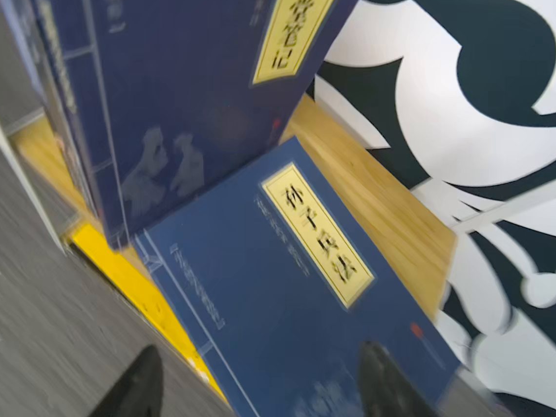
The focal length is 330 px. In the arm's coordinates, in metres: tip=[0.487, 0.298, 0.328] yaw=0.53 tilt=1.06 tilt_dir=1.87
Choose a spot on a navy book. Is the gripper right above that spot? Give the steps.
Navy book: at (273, 278)
Going straight down, the gripper lands at: (146, 375)
Offset right in the image: about 0.045 m
Offset up in the image: about 0.045 m
Image right, in the arm's axes = (cos(yaw), sin(yaw)) = (cos(0.53), sin(0.53)) = (0.863, 0.506)
Image up, in the arm's axes = (-sin(yaw), cos(yaw)) = (-0.506, 0.863)
Move = offset right * image right + offset up * image up = 0.045 * (0.863, 0.506) + 0.045 * (-0.506, 0.863) = (0.016, 0.062) m
New position = tip + move = (0.487, 0.298) + (0.016, 0.062) = (0.503, 0.360) m
Length of the move = sqrt(0.016^2 + 0.062^2) = 0.064 m
Lined up (within 0.02 m)? 0.064 >= 0.02, so no
